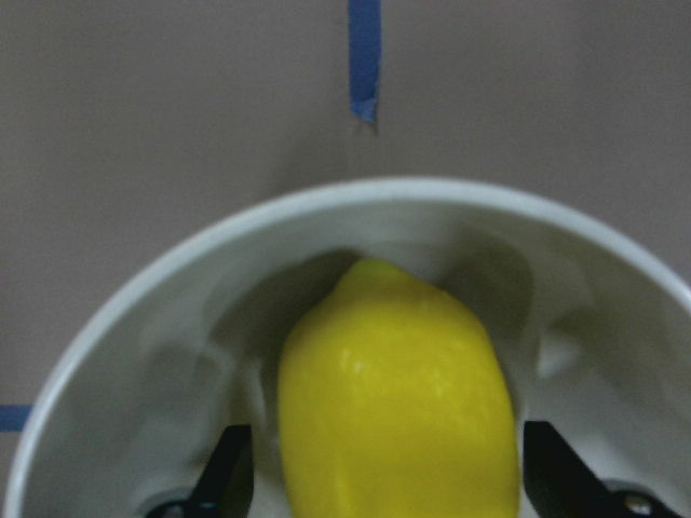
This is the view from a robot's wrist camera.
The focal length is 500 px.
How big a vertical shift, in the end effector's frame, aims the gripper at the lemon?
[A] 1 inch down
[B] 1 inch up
B
